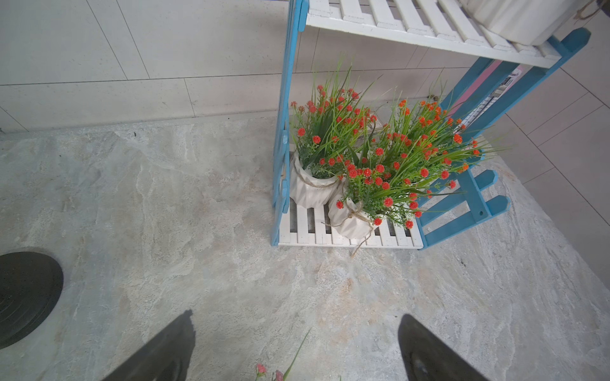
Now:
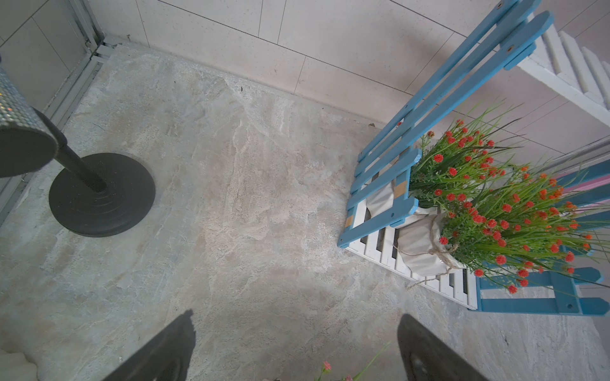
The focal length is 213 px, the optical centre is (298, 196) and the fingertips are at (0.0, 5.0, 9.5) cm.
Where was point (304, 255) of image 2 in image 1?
[238, 269]
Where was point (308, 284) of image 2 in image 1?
[250, 295]
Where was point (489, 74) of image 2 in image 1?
[293, 40]
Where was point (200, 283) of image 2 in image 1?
[133, 344]
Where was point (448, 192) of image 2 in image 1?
[328, 158]
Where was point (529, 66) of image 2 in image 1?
[316, 21]
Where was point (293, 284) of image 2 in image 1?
[233, 302]
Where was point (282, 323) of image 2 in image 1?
[230, 345]
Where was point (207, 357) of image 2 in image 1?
out of view
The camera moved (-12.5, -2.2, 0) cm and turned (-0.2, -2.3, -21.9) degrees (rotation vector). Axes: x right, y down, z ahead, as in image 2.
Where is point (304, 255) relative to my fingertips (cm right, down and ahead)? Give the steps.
In image 1: (238, 269)
Lens distortion: small
Without the rotation = (238, 269) rotated by (0.2, 2.3, 21.9) degrees = (225, 242)
Disparity in x = 225 - 304 = -79 px
Pixels from centre = 225 - 298 = -73 px
Depth = (focal length × move right - pixels from centre × move ahead) / disparity = (213 × (-12.5) - (-73) × 0) / (-79) = (-2662.5 - 0) / (-79) = -2662.5 / (-79) = 33.7 cm
Right of the camera ≈ 1.0 cm
Down from the camera ≈ 8.7 cm
Offset = (right, down, depth) - fingertips = (1.0, 8.7, 33.7) - (0.0, 5.0, 9.5) = (1.0, 3.7, 24.2) cm
Between the fingers? no
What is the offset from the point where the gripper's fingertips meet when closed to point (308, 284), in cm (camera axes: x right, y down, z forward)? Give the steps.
In image 1: (250, 295)
Lens distortion: small
Without the rotation = (250, 295) rotated by (0.2, 2.3, 21.9) degrees = (226, 270)
Disparity in x = 226 - 308 = -82 px
Pixels from centre = 226 - 298 = -72 px
Depth = (focal length × move right - pixels from centre × move ahead) / disparity = (213 × (-12.5) - (-72) × 0) / (-82) = (-2662.5 - 0) / (-82) = -2662.5 / (-82) = 32.5 cm
Right of the camera ≈ 1.7 cm
Down from the camera ≈ 12.5 cm
Offset = (right, down, depth) - fingertips = (1.7, 12.5, 32.5) - (0.0, 5.0, 9.5) = (1.7, 7.5, 23.0) cm
Between the fingers? no
